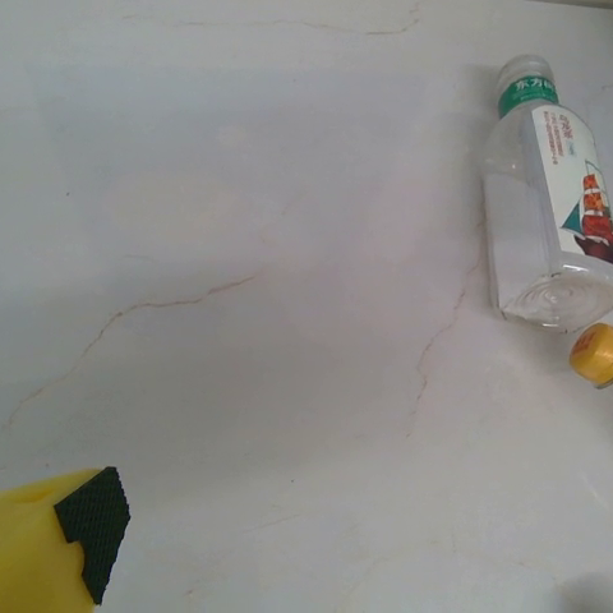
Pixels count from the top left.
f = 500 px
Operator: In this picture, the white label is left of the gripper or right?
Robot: Right.
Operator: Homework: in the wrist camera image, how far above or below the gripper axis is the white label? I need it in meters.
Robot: Up 0.011 meters.
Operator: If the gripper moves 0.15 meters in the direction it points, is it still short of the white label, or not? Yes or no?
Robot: Yes.
